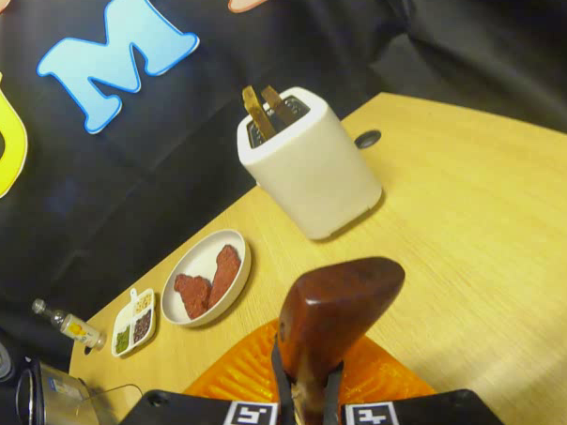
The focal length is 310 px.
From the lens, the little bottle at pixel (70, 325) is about 50.6 centimetres away.
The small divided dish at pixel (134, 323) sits 51.8 centimetres from the camera.
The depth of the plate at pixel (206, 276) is 49.5 centimetres.
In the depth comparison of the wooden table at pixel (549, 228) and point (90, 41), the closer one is the wooden table at pixel (549, 228).
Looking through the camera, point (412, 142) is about 43.7 centimetres away.
